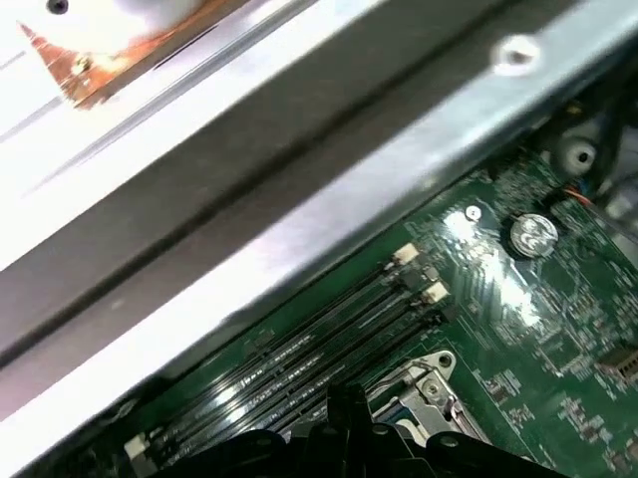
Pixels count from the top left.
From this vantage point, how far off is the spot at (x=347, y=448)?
That's 9.8 cm.
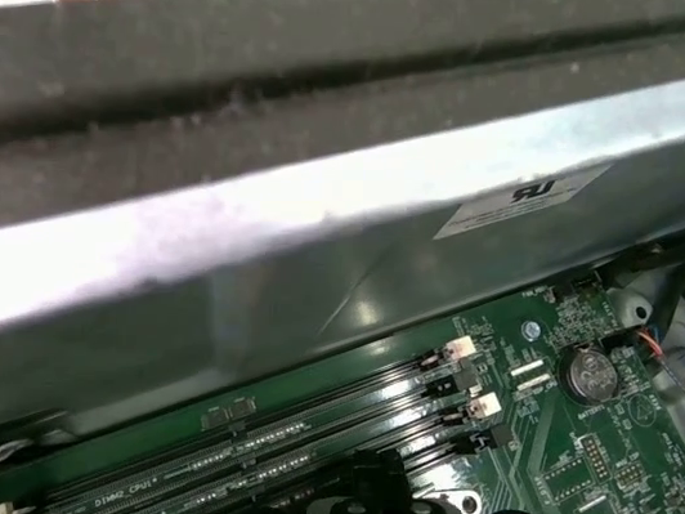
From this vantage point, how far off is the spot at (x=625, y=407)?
That's 19.9 cm.
